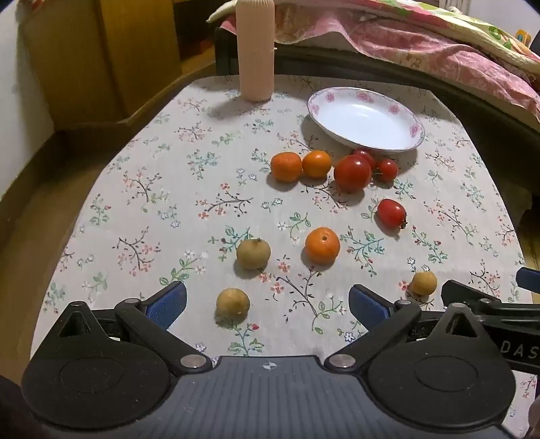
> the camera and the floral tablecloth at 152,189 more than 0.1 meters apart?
Yes
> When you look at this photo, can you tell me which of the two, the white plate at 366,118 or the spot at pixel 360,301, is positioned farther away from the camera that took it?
The white plate at 366,118
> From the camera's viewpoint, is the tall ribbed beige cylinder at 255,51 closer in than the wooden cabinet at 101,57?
Yes
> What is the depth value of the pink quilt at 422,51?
30.8 centimeters
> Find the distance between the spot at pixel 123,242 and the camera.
23.7 centimeters
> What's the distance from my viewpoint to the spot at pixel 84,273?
21.2 centimeters
